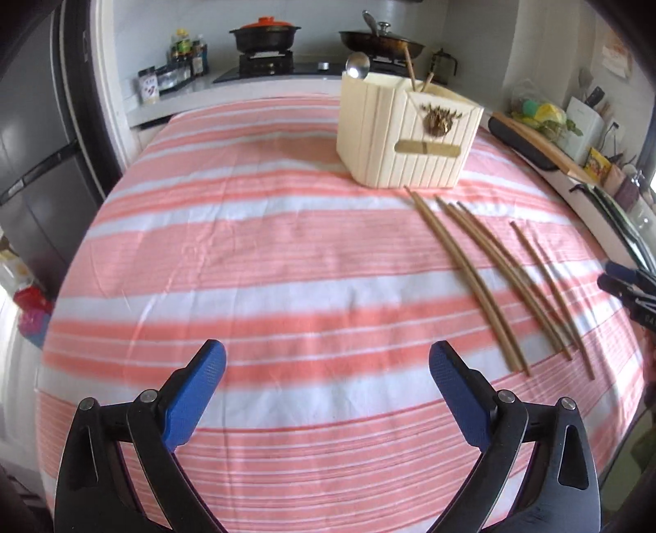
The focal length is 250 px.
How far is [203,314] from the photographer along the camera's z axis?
6.86 inches

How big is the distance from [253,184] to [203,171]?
0.088 metres

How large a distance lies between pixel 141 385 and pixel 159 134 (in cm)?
52.7

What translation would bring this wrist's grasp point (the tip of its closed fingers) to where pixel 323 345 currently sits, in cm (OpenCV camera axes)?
(-0.2, 1.6, 3.8)

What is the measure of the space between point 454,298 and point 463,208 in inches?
5.52

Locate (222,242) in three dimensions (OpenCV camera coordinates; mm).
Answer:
(-96, -27, 221)

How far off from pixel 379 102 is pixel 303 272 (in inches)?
7.18

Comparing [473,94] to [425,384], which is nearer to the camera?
[425,384]

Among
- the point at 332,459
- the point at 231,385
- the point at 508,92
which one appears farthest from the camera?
the point at 508,92

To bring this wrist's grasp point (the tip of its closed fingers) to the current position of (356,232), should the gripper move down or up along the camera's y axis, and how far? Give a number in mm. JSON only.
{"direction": "up", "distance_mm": 72}

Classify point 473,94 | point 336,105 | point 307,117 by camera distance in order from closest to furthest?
1. point 307,117
2. point 336,105
3. point 473,94

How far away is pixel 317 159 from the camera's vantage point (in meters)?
0.321

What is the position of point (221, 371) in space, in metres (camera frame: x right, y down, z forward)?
(-0.049, 0.047, 0.106)

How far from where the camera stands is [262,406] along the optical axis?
13.9 centimetres

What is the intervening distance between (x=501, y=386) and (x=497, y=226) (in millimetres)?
208

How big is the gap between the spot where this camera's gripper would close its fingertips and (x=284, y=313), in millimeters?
59

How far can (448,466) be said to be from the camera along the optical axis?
0.374 ft

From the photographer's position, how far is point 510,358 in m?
0.161

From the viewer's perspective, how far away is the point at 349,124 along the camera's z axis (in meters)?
0.274

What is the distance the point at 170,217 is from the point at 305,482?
0.274 m

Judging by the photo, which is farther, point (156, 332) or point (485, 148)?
point (485, 148)

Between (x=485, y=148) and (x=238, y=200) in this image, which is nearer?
(x=238, y=200)

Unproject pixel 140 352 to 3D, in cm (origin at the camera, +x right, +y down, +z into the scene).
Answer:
(-14.1, 6.2, 14.8)

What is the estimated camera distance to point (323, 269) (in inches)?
8.21

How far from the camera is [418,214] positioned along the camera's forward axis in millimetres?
261

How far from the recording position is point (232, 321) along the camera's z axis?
6.84 inches

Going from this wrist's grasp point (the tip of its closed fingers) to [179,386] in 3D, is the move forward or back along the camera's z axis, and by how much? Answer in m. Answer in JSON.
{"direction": "back", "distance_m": 0.059}
